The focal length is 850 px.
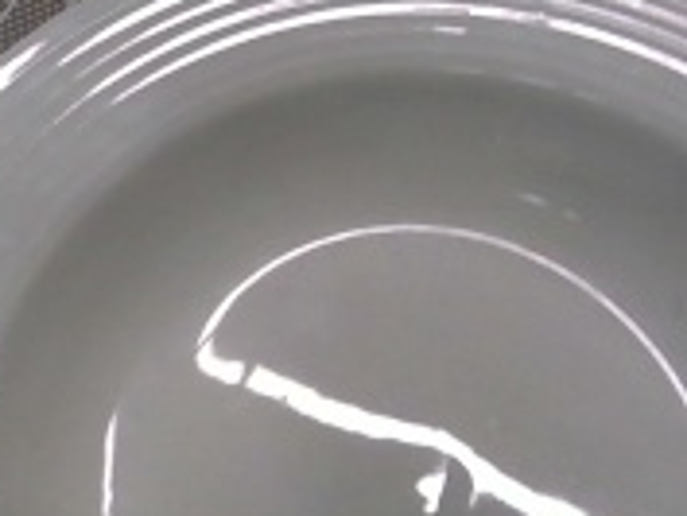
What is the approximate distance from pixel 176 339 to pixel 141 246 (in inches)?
0.73

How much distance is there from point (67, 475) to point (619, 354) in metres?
0.10

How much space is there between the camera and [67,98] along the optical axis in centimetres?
14.4

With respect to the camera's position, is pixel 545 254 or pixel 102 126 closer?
pixel 102 126

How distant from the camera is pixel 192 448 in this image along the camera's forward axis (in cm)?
14.9

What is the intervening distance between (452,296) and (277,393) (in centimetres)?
3.8

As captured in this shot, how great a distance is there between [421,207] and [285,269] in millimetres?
29

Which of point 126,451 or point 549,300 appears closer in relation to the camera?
point 126,451

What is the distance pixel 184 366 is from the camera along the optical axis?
15.3cm

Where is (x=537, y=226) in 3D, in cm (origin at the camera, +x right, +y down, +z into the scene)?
(3.6, -0.6, 17.0)

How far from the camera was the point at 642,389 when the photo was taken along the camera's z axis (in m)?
0.16

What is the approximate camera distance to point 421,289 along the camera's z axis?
0.542 feet

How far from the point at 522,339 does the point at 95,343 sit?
79mm

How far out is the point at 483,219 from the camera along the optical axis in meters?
0.17

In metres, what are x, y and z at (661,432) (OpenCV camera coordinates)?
(0.056, 0.031, 0.161)

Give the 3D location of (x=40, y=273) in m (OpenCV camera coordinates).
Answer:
(-0.051, 0.003, 0.137)

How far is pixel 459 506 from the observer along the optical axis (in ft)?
0.50

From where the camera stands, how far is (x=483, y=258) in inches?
6.65

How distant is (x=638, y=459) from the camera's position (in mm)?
160

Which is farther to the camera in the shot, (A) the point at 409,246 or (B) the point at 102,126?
(A) the point at 409,246

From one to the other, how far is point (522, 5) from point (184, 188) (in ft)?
0.23
